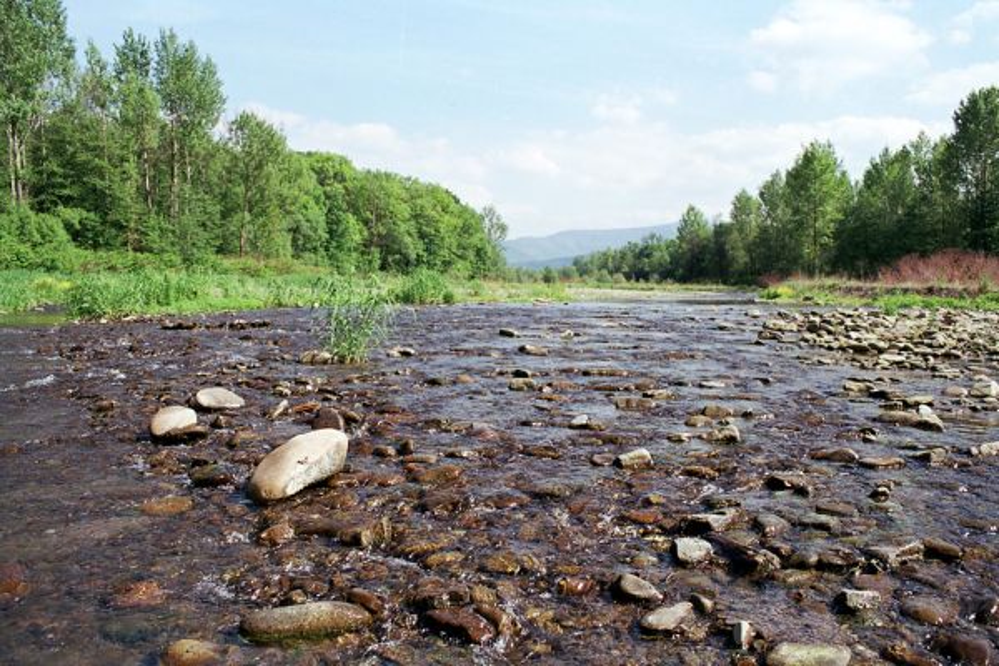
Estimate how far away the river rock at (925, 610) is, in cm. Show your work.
Edge pixels: (900, 606), (956, 614)
Real size ≈ 29.0 cm
Size in pixels = sqrt((956 - 900)^2 + (614 - 606)^2) = 57 px
Focal length ≈ 650 px
Distance = focal length * real size / size in pixels = 650 * 29.0 / 57 = 330.7 cm
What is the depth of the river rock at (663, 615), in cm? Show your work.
Edge pixels: (640, 624), (693, 612)
Real size ≈ 26.8 cm
Size in pixels = sqrt((693 - 640)^2 + (624 - 612)^2) = 54 px
Distance = focal length * real size / size in pixels = 650 * 26.8 / 54 = 322.6 cm
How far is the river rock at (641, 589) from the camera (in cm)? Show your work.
Edge pixels: (615, 580), (662, 598)
Real size ≈ 26.9 cm
Size in pixels = sqrt((662 - 615)^2 + (598 - 580)^2) = 50 px
Distance = focal length * real size / size in pixels = 650 * 26.9 / 50 = 349.7 cm
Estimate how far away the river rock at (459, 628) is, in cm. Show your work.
Edge pixels: (428, 610), (493, 638)
Real size ≈ 34.6 cm
Size in pixels = sqrt((493 - 428)^2 + (638 - 610)^2) = 71 px
Distance = focal length * real size / size in pixels = 650 * 34.6 / 71 = 316.8 cm
